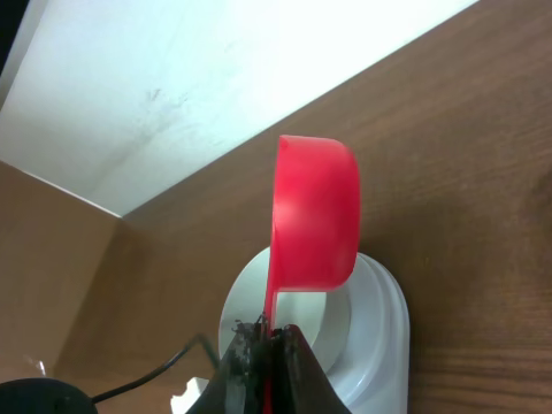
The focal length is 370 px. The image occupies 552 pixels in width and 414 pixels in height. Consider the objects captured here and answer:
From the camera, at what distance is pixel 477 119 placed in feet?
1.14

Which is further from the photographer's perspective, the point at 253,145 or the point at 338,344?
the point at 253,145

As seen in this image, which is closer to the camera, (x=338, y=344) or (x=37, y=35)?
(x=338, y=344)

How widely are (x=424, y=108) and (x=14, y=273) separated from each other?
0.94 m

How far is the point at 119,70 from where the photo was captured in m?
0.62

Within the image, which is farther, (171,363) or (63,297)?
(63,297)

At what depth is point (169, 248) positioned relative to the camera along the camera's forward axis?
2.335ft

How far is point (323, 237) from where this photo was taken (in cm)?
10.4

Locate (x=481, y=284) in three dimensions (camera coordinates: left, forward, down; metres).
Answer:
(-0.151, 0.273, 0.057)

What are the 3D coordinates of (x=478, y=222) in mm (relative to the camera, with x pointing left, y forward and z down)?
(-163, 298, 12)

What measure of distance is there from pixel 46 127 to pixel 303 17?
60.9 cm

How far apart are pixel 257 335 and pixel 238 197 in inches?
21.04

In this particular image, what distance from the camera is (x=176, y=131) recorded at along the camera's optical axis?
72.0 centimetres

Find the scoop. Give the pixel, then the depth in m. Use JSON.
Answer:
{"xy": [314, 219], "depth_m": 0.104}

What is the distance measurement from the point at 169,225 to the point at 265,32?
1.406 ft

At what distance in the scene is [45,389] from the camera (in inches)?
6.37

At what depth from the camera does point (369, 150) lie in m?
0.44

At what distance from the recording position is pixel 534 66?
33.3 cm
